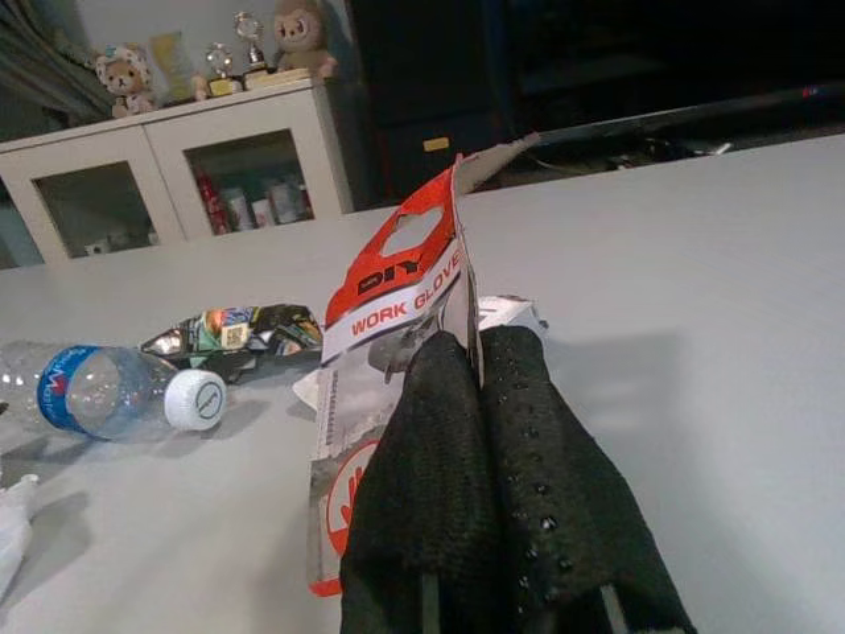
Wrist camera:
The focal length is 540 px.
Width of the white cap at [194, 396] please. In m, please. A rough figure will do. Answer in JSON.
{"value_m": 0.03}
